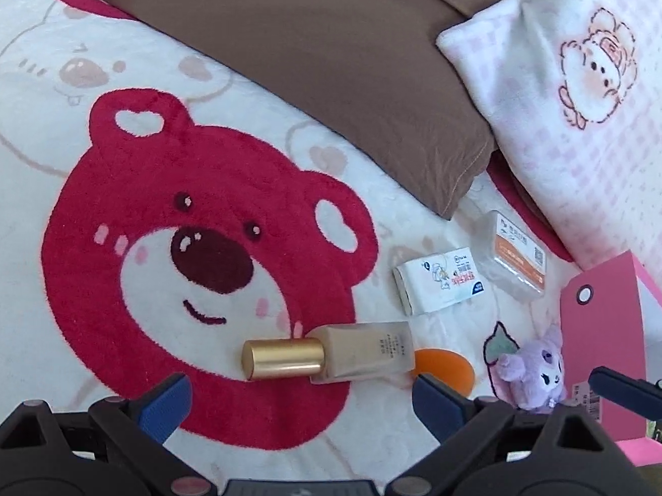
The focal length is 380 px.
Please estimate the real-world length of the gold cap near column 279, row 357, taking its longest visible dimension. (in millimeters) 49mm
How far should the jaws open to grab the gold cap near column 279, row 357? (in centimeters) 2.2cm
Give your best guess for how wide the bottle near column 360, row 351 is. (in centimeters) 3.4cm
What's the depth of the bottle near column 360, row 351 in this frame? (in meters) 0.225m
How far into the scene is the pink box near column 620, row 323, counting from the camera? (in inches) 10.9in
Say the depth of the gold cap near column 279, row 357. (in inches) 8.4in
